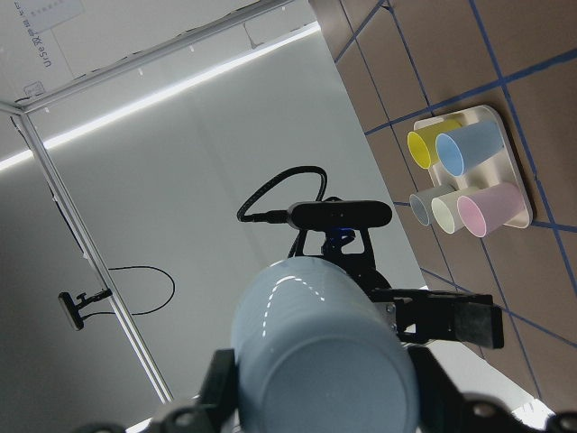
Operator: I need to know: is point <299, 305> over 2 inches from the camera? Yes or no?
Robot: yes
Operator: I need to know: is point <232, 151> over 40 inches from the camera? Yes or no?
Robot: yes
Operator: I need to know: is point <558, 310> over 61 inches from the camera? Yes or no?
Robot: no
Operator: I need to know: is point <152, 236> over 60 inches from the camera? Yes or no?
Robot: yes
Operator: I need to know: is point <233, 85> over 200 inches from the camera? Yes or no?
Robot: no
Operator: I need to know: is point <513, 345> over 50 inches from the camera? Yes or no?
Robot: no
Operator: In this picture, how far from the camera is point <401, 161>? A rough figure will do.
Robot: 44 inches
